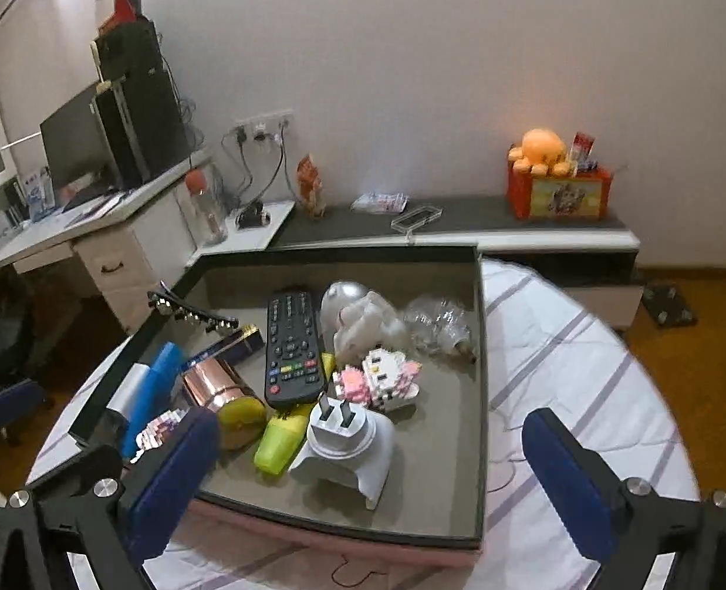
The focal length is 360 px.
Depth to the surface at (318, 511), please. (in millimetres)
roughly 185 mm

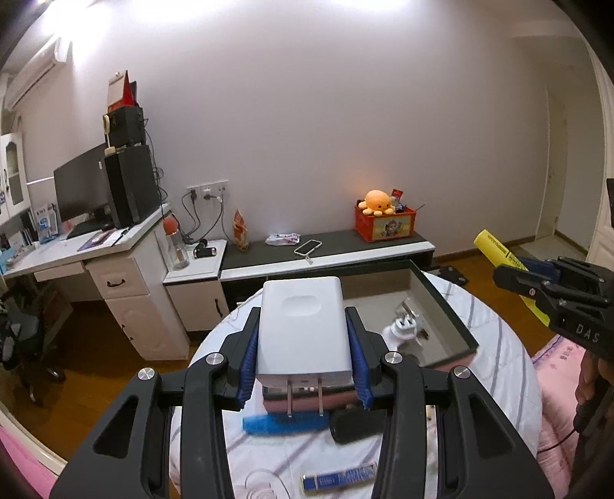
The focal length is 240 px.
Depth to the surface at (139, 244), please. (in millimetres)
roughly 840 mm

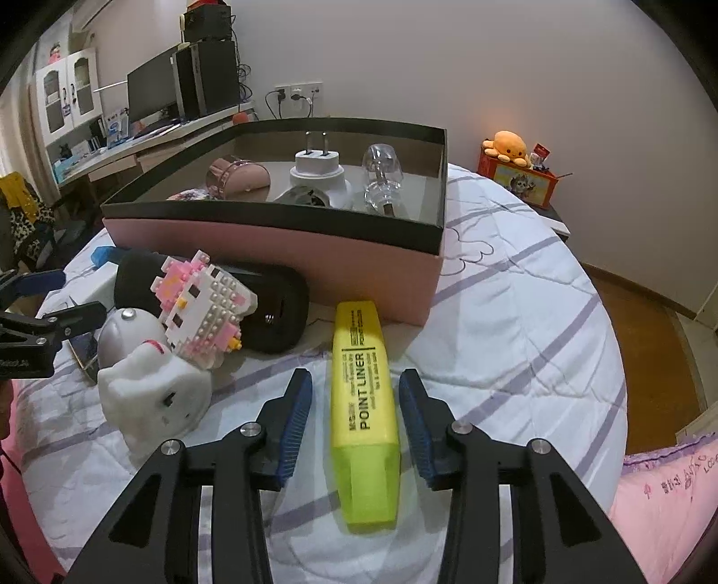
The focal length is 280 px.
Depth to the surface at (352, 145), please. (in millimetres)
roughly 283 mm

